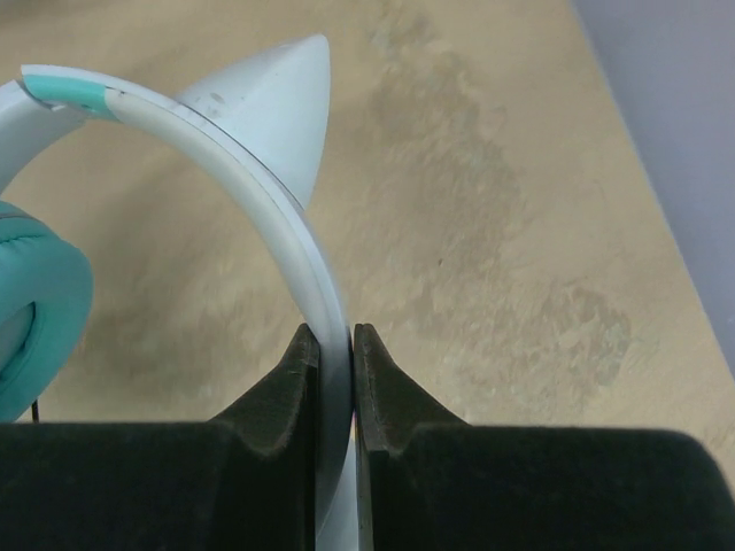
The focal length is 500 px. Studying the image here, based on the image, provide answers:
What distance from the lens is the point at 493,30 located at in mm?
354

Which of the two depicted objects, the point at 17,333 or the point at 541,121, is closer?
the point at 17,333

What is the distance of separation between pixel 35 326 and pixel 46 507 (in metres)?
0.15

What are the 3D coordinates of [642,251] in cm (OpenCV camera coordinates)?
(20.9, -1.8, 38.8)

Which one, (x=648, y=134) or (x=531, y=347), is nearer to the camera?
(x=531, y=347)

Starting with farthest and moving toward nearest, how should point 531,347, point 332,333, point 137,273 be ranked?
point 531,347 → point 137,273 → point 332,333

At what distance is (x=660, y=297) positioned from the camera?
391mm

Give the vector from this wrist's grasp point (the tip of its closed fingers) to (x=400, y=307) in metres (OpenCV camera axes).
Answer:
(0.029, 0.003, 0.170)

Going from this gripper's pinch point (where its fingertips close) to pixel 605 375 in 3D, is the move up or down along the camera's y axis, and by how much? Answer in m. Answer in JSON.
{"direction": "down", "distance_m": 0.056}

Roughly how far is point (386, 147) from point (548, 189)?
0.12 meters

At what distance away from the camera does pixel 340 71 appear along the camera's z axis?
1.032 feet

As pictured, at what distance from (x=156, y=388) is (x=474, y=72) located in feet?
0.94

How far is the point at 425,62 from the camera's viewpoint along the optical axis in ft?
1.10

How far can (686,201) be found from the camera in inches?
16.10

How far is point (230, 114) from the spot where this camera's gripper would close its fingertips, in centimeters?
6.9

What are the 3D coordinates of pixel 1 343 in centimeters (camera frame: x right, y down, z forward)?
(-10.8, 2.0, 14.1)

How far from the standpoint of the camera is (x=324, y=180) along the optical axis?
0.31m

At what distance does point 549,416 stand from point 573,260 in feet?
0.37

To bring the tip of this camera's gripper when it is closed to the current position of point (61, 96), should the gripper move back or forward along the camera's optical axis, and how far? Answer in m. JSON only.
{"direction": "back", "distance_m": 0.020}

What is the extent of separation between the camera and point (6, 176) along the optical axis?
0.483 ft

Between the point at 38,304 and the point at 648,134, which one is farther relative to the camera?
the point at 648,134

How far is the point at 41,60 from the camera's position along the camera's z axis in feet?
0.85

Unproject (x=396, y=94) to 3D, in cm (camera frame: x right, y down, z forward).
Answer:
(1.9, -11.7, 32.6)

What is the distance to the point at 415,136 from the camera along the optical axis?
32.9 cm

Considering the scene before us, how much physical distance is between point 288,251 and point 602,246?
314mm

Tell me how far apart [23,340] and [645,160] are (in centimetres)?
44.2

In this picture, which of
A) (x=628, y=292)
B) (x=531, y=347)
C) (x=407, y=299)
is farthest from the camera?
(x=628, y=292)
